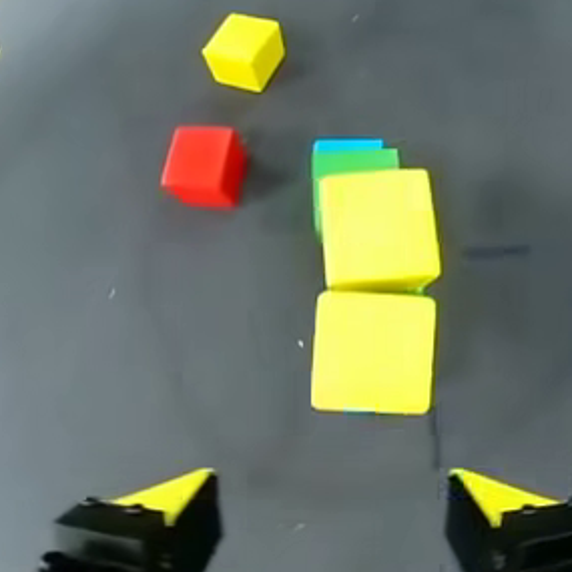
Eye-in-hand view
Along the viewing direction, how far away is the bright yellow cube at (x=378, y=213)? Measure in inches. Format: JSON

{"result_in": 4.3}

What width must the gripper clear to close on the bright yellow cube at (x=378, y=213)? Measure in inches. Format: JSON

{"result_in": 1.1}

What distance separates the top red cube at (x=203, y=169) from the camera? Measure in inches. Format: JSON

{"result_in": 6.8}

